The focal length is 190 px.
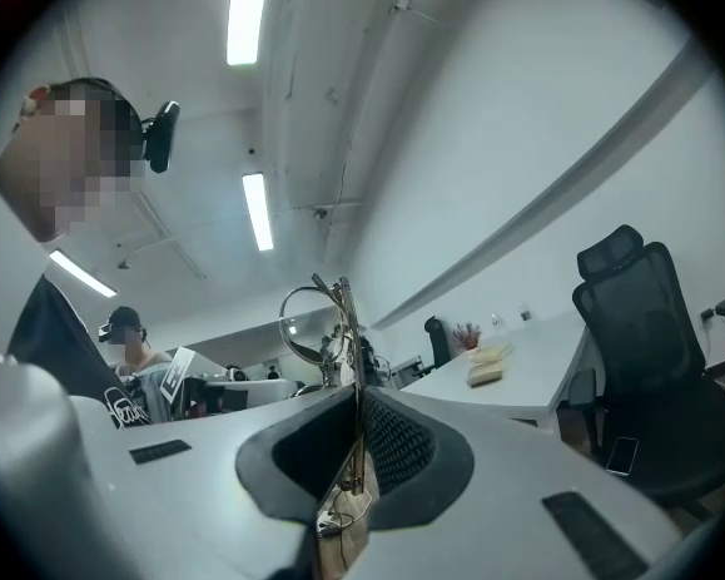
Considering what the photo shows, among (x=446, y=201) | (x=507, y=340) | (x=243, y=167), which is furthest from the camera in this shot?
(x=243, y=167)

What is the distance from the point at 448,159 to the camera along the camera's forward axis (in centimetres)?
131.6

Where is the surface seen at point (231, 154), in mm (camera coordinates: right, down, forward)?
(-1485, -1551, 1638)

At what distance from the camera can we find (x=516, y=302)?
4.065 feet

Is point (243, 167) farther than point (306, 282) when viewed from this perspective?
No

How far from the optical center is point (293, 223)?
2.818 metres

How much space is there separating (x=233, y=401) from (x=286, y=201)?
8.924ft

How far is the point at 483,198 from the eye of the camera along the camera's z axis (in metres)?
1.169

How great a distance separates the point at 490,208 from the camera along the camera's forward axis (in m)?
1.148

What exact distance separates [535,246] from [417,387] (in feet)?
4.155

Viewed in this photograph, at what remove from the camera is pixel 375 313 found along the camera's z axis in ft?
10.843

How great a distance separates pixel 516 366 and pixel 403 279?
1709mm

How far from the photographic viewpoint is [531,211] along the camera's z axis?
0.988 metres

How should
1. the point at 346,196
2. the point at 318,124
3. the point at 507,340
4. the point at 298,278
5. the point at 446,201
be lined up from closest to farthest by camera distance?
the point at 507,340, the point at 446,201, the point at 318,124, the point at 346,196, the point at 298,278

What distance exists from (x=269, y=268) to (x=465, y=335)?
3613 mm

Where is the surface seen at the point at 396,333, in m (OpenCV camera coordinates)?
(0.566, 0.731, 3.080)

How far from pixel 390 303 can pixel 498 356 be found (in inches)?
75.63

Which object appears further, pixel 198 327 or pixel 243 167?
pixel 198 327

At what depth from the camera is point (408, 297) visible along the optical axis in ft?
7.586

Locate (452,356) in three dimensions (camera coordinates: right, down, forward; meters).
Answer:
(1.054, 0.770, 2.012)

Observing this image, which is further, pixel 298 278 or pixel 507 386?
pixel 298 278

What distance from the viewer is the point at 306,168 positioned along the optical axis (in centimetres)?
211.3

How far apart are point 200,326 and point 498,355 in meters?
4.129
